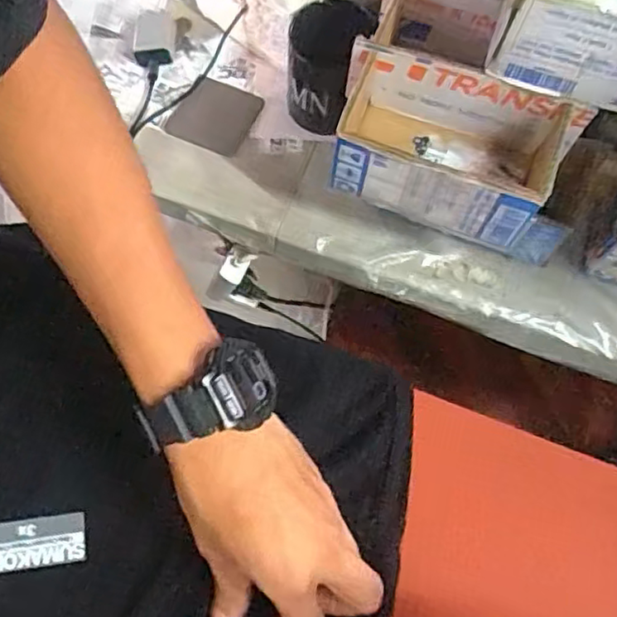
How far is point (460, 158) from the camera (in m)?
0.451
